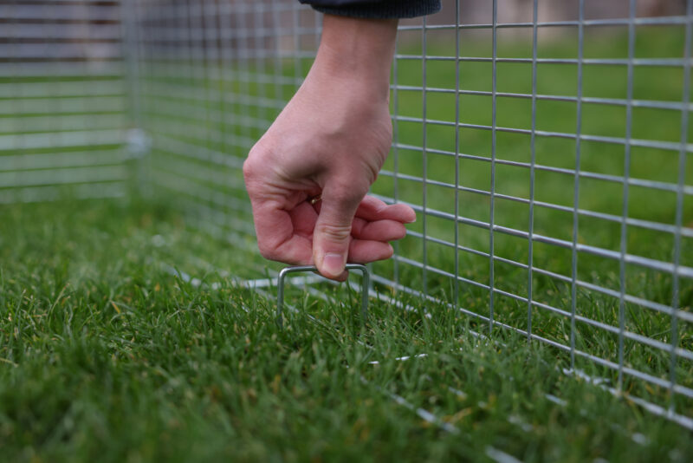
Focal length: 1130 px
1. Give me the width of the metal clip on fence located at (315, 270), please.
2.4 inches
